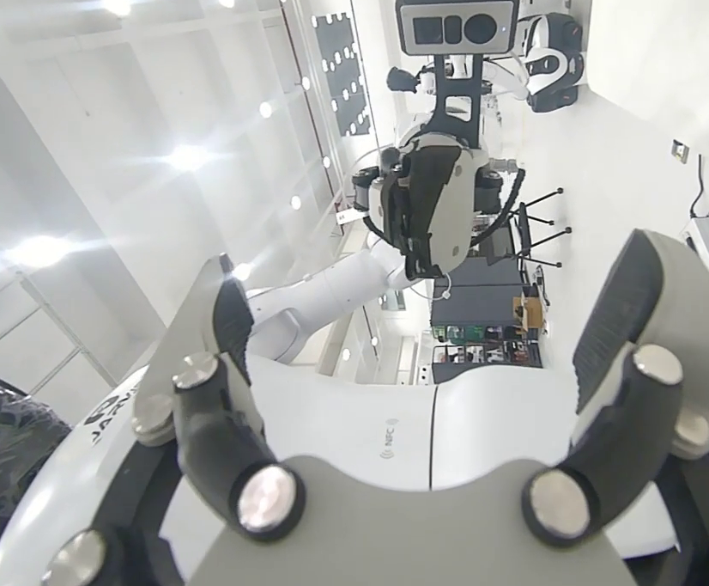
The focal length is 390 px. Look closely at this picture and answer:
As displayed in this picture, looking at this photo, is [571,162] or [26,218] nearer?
[571,162]

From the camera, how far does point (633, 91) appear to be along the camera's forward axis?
15.32 inches

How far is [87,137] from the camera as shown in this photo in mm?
4428

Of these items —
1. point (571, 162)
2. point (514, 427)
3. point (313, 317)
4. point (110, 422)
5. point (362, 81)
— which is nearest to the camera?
point (514, 427)

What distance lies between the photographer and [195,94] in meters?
5.35

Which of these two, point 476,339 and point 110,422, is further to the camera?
point 476,339

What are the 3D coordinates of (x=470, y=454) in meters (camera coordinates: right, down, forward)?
(0.106, 0.138, 0.351)

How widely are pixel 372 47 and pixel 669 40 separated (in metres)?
7.43

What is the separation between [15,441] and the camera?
56.1cm

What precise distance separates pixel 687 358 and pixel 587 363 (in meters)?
0.02

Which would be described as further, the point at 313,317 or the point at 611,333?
the point at 313,317

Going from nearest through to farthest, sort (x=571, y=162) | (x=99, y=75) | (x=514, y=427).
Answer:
(x=514, y=427) < (x=571, y=162) < (x=99, y=75)

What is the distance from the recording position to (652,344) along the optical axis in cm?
6.9

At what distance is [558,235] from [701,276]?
3785 millimetres

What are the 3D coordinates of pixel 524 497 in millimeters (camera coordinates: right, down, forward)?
(26, 31, 61)

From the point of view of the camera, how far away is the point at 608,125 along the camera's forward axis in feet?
6.55

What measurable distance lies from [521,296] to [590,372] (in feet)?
16.72

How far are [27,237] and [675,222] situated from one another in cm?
533.0

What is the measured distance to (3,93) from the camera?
12.671 feet

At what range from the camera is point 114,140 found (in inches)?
182.92

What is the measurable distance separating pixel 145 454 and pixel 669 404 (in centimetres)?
9.7

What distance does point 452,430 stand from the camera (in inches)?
14.75

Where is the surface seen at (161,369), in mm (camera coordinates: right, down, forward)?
(-41, 16, 97)
